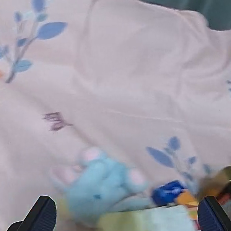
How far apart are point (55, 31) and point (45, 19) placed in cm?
3.5

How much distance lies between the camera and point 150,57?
526 millimetres

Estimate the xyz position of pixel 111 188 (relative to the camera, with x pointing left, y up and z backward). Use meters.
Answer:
(0.005, -0.080, -0.251)

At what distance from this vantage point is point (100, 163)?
0.827 ft

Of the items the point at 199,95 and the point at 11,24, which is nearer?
the point at 11,24

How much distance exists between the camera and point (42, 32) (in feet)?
1.528

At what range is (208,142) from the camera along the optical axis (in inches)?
18.87

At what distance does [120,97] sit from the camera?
50.6 centimetres

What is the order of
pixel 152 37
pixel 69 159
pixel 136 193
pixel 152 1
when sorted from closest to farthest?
pixel 136 193
pixel 69 159
pixel 152 37
pixel 152 1

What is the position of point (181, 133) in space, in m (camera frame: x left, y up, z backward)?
(-0.136, -0.036, -0.477)

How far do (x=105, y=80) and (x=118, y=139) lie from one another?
0.154 meters

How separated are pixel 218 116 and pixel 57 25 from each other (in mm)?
433

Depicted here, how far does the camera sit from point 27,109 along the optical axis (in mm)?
383

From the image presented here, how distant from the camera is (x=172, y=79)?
544 millimetres

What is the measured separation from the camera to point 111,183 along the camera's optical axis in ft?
0.829

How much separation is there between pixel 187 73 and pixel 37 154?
1.303ft

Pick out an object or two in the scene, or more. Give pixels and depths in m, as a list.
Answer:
- blue plush toy [99, 189]: 0.244 m

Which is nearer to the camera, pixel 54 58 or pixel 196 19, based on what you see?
pixel 54 58
